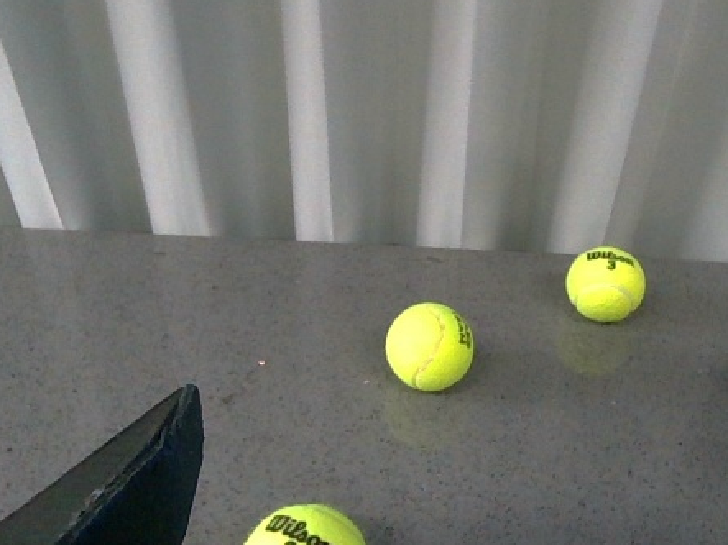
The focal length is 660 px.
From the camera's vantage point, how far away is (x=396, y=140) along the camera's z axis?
66.6 centimetres

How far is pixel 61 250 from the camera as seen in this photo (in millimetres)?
676

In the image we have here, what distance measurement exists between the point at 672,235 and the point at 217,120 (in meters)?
0.497

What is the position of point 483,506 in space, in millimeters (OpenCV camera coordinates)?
(76, 149, 412)

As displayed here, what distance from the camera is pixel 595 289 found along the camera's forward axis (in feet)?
1.850

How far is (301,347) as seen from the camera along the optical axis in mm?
549

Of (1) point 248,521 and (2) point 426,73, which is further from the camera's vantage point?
(2) point 426,73

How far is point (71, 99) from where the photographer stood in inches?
26.19

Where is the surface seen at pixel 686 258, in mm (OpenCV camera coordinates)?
(356, -16, 703)

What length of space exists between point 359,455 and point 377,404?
52 mm

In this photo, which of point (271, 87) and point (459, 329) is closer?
point (459, 329)

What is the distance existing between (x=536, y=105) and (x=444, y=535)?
0.422m

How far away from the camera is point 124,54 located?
61.4cm

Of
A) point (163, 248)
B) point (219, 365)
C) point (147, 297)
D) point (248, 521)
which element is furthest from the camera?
point (163, 248)

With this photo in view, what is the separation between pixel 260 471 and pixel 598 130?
0.445 metres

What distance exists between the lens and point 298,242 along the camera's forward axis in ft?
2.308

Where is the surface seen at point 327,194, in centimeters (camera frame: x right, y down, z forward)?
(-3.6, -7.9, 67.3)

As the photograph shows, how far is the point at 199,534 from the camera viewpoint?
0.392 meters

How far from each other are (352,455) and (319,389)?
0.071 m

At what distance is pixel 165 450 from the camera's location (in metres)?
0.086

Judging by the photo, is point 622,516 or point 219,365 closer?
point 622,516

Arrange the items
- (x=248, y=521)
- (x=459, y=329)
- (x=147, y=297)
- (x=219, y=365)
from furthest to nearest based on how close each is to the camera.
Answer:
(x=147, y=297) → (x=219, y=365) → (x=459, y=329) → (x=248, y=521)

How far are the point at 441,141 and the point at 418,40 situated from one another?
0.099m
